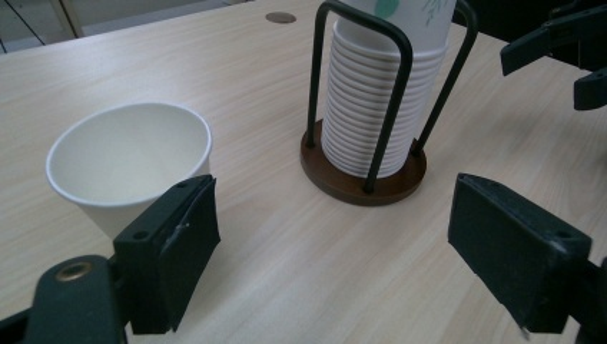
Operator: Guess how far the spot at (x=86, y=178) is from the lens. [inches] No need to be exact. Format: JSON
Robot: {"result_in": 7}
Operator: How much distance lies between the spot at (x=86, y=178) and the spot at (x=549, y=228), point to point in inches? No need to be exact. Format: JSON
Robot: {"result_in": 8}
Operator: Say which is more distant from the camera: the spot at (x=141, y=103) or the spot at (x=428, y=188). Format: JSON
Robot: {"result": "spot at (x=428, y=188)"}
Operator: Say the depth of the spot at (x=277, y=238). [inches] No need to be exact. Format: JSON
Robot: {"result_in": 8}
Operator: How far is the spot at (x=60, y=20) from me, looking through this camera in inches? No need to be exact. Format: JSON
Robot: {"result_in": 48}
Operator: How far would I have to move to get from the spot at (x=428, y=188) to the spot at (x=60, y=20) in a straight line in inches? No need to be exact. Format: JSON
Robot: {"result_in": 61}
Operator: is the spot at (x=549, y=228) nearer to camera compared to the spot at (x=78, y=189)
Format: JSON
Robot: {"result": true}
